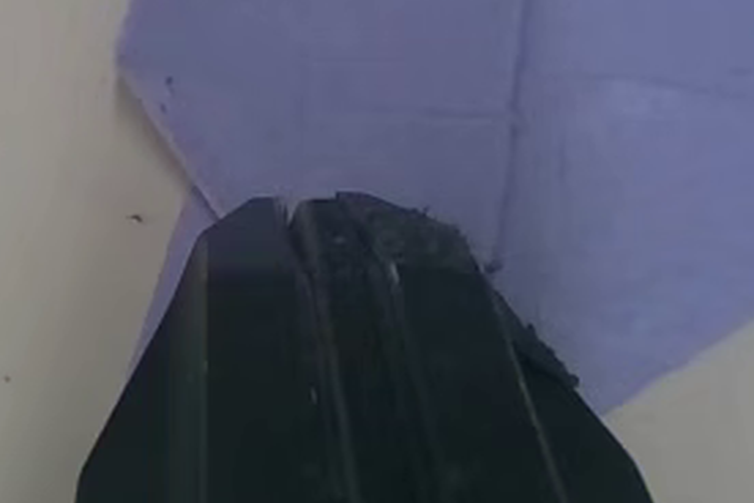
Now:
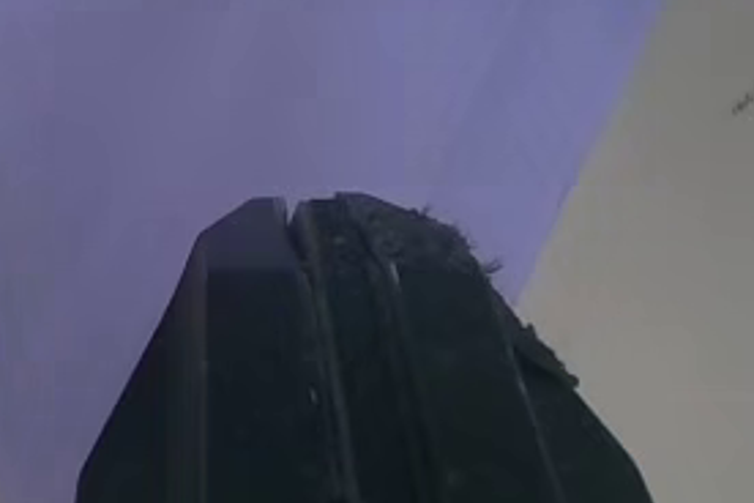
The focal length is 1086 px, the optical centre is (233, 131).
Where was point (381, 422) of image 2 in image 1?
on the gripper
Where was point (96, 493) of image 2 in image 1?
on the gripper
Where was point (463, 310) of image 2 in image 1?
on the gripper
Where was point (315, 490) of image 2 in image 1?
on the gripper
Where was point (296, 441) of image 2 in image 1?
on the gripper
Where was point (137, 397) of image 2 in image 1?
on the gripper
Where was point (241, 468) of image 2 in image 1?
on the gripper
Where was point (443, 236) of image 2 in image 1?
on the gripper
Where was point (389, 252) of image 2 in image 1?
on the gripper
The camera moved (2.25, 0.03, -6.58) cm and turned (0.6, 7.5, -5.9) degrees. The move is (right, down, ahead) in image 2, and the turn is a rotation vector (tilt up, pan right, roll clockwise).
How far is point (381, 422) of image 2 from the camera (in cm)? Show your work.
In image 1: it moves with the camera, so can't triangulate
Depth by eye ≈ 6.2 cm
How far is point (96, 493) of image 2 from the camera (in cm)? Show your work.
In image 1: it moves with the camera, so can't triangulate
Depth by eye ≈ 6.5 cm
